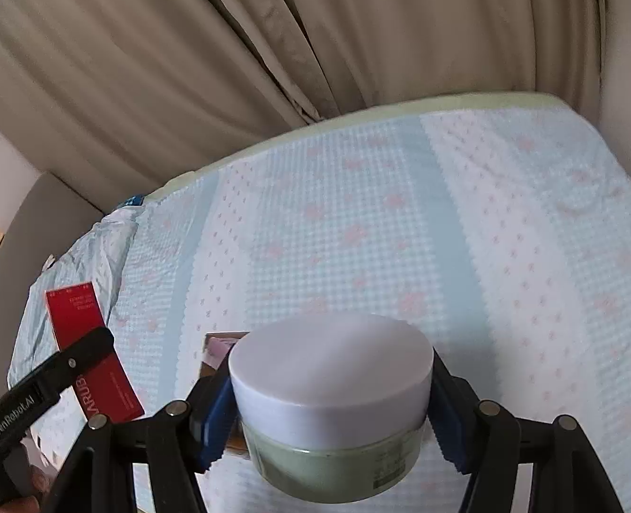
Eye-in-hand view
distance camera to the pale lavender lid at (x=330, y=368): 8.1 cm
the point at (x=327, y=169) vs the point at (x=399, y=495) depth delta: 36.3 cm
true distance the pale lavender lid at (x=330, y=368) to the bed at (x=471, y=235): 44.7 cm
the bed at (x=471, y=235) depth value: 43.9 cm
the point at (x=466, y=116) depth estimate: 57.1 cm
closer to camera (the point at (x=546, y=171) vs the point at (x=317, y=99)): the point at (x=546, y=171)
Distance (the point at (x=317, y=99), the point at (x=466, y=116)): 45.0 cm
